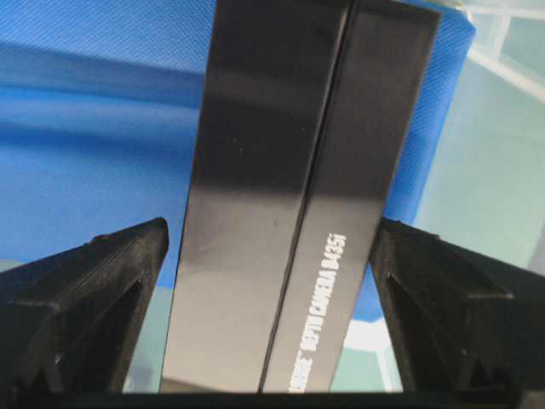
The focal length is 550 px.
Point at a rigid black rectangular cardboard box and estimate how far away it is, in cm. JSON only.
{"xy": [303, 72], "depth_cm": 13.4}
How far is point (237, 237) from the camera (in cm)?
15.2
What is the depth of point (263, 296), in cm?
15.8
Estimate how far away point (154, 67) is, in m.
0.225
